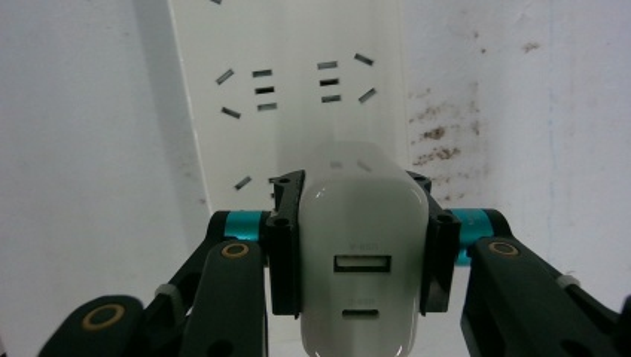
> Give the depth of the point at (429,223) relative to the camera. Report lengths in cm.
Around 8.0 centimeters.
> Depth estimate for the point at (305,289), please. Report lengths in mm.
Around 81 millimeters.
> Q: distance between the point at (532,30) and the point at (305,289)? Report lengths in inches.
Around 6.3 inches.
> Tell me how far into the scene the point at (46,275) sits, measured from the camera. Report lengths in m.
Around 0.165 meters.
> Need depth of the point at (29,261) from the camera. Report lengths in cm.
Around 16.3 centimeters.
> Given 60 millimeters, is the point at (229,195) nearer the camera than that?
No.
